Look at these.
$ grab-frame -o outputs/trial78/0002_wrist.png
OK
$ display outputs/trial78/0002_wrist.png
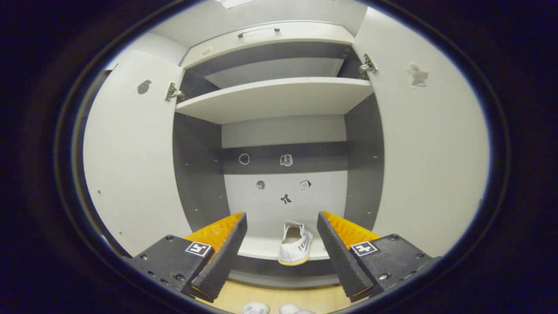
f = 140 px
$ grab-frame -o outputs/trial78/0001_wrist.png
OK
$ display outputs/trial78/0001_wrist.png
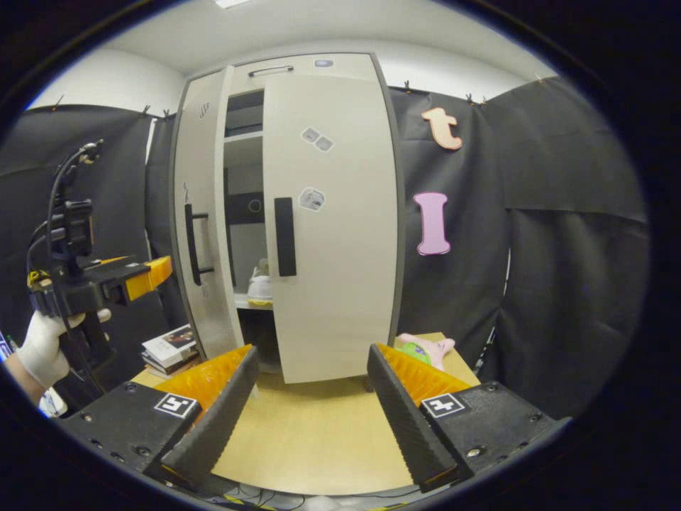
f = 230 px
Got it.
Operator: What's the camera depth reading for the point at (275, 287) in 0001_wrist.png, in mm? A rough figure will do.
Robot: 396 millimeters
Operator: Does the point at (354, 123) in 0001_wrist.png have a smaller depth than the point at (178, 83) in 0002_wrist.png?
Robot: No
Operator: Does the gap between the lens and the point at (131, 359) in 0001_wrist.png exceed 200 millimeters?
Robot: Yes
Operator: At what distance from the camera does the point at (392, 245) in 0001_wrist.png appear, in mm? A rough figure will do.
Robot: 445 millimeters
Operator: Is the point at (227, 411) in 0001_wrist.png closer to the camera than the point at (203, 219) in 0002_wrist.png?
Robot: Yes
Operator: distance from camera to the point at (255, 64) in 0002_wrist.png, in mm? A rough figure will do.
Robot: 340 millimeters
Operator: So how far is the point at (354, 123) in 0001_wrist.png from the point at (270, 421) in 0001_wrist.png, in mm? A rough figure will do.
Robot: 793 millimeters
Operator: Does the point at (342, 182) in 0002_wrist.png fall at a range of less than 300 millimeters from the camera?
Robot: No
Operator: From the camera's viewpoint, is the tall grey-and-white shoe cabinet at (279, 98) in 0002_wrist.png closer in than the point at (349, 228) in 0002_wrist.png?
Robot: No
